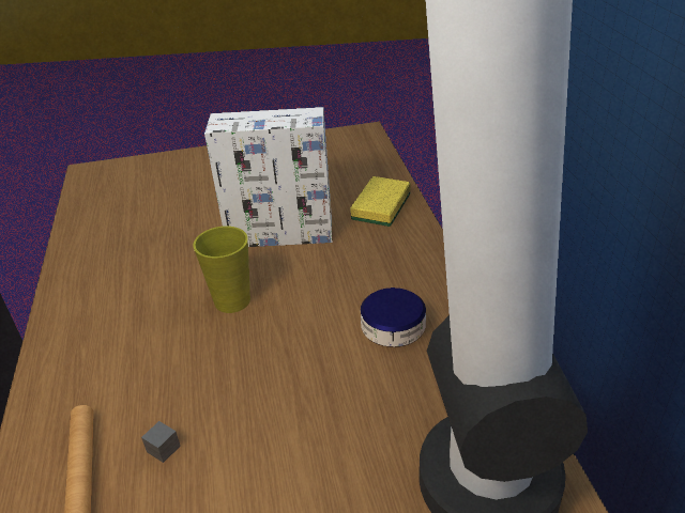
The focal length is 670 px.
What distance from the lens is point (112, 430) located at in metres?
0.771

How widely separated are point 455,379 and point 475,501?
0.467 ft

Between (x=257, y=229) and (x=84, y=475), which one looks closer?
(x=84, y=475)

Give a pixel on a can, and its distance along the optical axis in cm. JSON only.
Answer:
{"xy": [393, 316], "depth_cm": 84.8}

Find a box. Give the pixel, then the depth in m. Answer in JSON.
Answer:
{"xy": [272, 174], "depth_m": 0.968}

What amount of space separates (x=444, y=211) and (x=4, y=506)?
0.565 metres

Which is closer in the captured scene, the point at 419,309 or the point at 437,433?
the point at 437,433

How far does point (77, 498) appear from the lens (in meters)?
0.672

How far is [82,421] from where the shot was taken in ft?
2.467

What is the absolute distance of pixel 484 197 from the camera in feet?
1.420

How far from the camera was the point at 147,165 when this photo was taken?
1279mm

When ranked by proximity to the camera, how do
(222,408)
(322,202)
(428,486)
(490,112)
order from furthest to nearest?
1. (322,202)
2. (222,408)
3. (428,486)
4. (490,112)

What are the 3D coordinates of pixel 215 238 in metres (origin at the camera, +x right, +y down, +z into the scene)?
(-0.174, -0.024, 0.913)

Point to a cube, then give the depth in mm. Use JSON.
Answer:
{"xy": [161, 441], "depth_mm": 721}

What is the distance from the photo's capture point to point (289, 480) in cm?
70.5

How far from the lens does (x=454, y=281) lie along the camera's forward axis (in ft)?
1.649

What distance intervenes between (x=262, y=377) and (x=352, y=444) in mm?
151

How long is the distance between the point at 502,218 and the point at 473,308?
3.49 inches

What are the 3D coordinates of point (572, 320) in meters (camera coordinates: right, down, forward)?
(0.358, 0.099, 1.041)

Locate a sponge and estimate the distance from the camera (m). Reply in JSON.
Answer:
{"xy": [380, 201], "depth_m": 1.087}

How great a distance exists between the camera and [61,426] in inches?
30.65
